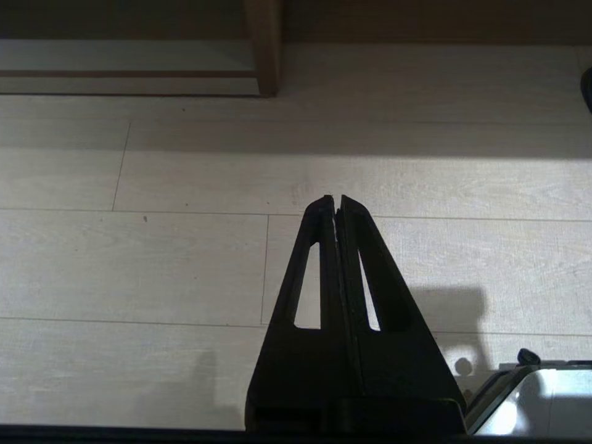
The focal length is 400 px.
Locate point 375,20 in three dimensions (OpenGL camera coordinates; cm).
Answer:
(17.2, 43.2, -85.5)

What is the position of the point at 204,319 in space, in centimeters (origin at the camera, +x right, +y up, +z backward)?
(-15.0, -16.1, -66.3)

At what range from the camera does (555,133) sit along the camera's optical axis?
2.465ft

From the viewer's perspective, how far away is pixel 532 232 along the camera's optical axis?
0.692 m

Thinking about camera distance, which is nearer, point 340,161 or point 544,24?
point 340,161

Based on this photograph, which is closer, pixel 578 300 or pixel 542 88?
pixel 578 300

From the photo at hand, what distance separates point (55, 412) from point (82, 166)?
42.9cm

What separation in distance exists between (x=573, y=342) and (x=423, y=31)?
0.655 m

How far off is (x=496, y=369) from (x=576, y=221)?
30.2cm

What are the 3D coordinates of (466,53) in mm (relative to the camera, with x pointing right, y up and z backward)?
(351, 347, -818)

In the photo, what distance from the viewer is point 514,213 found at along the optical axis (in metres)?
0.705

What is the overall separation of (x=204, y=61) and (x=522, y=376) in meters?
0.696

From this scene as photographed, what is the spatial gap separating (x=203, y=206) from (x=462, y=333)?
49.3cm

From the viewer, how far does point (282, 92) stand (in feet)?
2.643

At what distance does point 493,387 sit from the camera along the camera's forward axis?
42.8 cm

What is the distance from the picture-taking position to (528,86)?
78.6cm

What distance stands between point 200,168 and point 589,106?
29.94 inches

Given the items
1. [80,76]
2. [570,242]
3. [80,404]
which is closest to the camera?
[80,404]

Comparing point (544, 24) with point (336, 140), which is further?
point (544, 24)

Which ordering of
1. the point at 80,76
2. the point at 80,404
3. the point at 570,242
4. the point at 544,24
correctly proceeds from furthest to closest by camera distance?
the point at 544,24 → the point at 80,76 → the point at 570,242 → the point at 80,404

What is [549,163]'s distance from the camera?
0.733m

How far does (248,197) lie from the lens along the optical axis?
734mm

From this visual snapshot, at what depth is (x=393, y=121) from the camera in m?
0.773
